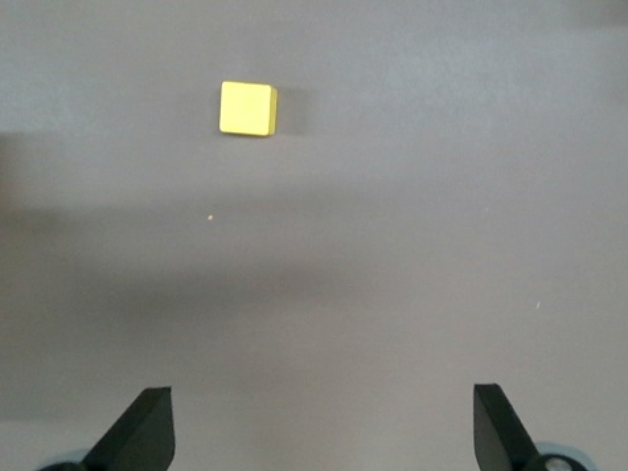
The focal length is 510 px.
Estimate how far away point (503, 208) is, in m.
0.574
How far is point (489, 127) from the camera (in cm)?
56.1
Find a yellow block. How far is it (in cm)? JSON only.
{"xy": [250, 103], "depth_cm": 50.8}
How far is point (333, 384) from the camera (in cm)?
60.7
